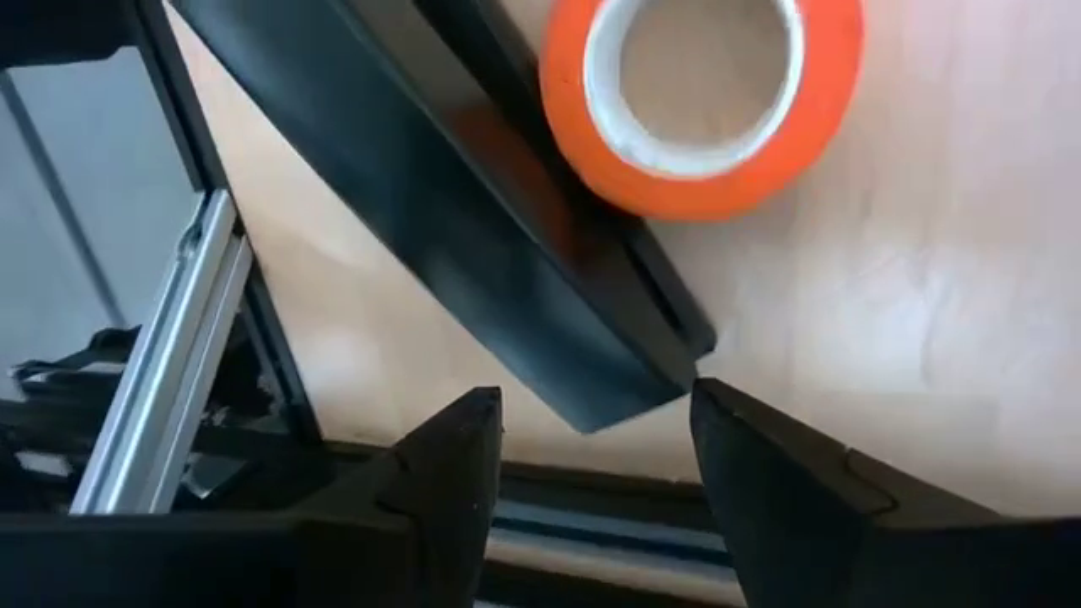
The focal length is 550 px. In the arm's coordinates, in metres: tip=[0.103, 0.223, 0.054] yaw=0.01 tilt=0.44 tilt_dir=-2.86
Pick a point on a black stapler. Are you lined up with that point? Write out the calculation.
Black stapler: pixel (456, 193)
Going straight down, the gripper lands at: (616, 364)
Offset right in the picture ~ -0.033 m
Offset up in the picture ~ 0.037 m
Picture right, in the arm's axes = (cos(yaw), sin(yaw)) = (cos(0.01), sin(0.01)) = (1.000, 0.010)
Picture up, in the arm's axes = (-sin(yaw), cos(yaw)) = (-0.010, 1.000)
Move = offset right * picture right + offset up * picture up = -0.033 * (1.000, 0.010) + 0.037 * (-0.010, 1.000) = (-0.033, 0.037) m
New position = tip + move = (0.103, 0.223) + (-0.033, 0.037) = (0.070, 0.260) m
Length of the move = sqrt((-0.033)**2 + 0.037**2) = 0.050 m
Lined up (within 0.02 m)? 0.050 >= 0.02, so no
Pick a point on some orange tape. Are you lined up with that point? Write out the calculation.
Orange tape: pixel (705, 103)
Going straight down, the gripper lands at: (616, 364)
Offset right in the picture ~ 0.006 m
Offset up in the picture ~ 0.051 m
Picture right, in the arm's axes = (cos(yaw), sin(yaw)) = (cos(0.01), sin(0.01)) = (1.000, 0.010)
Picture up, in the arm's axes = (-sin(yaw), cos(yaw)) = (-0.010, 1.000)
Move = offset right * picture right + offset up * picture up = 0.006 * (1.000, 0.010) + 0.051 * (-0.010, 1.000) = (0.005, 0.051) m
New position = tip + move = (0.103, 0.223) + (0.005, 0.051) = (0.108, 0.274) m
Length of the move = sqrt(0.005**2 + 0.051**2) = 0.051 m
Lined up (within 0.02 m)? 0.051 >= 0.02, so no
